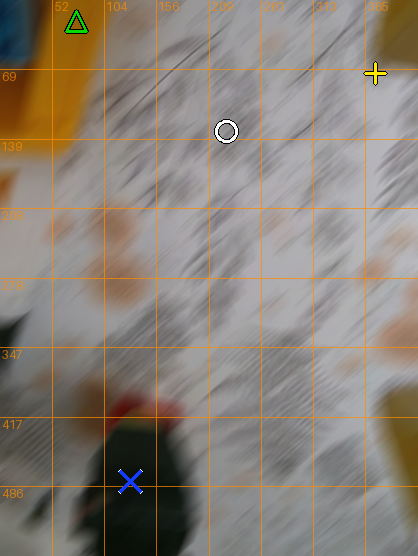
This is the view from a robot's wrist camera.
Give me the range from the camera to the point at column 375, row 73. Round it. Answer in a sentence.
Along the camera's viewing axis, the point at column 375, row 73 is 24 cm out.
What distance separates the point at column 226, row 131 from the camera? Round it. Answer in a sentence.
The range from the camera to the point at column 226, row 131 is 27 cm.
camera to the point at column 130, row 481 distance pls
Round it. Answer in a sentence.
The camera's distance to the point at column 130, row 481 comes out to 31 cm.
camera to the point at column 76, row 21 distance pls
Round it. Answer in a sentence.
From the viewpoint of this photo, the point at column 76, row 21 is 21 cm away.
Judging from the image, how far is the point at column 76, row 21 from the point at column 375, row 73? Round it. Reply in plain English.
Straight-line distance, the point at column 76, row 21 to the point at column 375, row 73: 15 cm.
